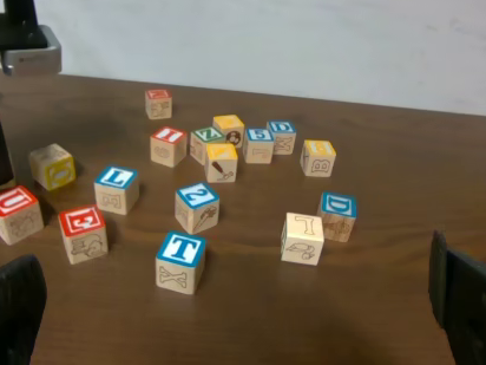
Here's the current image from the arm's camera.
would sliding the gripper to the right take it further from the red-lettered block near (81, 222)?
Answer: yes
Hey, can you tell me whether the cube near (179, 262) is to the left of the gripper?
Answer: yes
